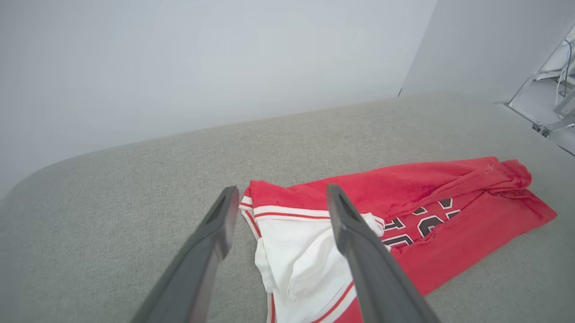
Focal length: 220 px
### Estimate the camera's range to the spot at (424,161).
37.8 centimeters

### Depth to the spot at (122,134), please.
51.5 centimeters

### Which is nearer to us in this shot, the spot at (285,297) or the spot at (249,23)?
the spot at (285,297)

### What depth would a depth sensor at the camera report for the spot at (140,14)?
38.3 centimeters

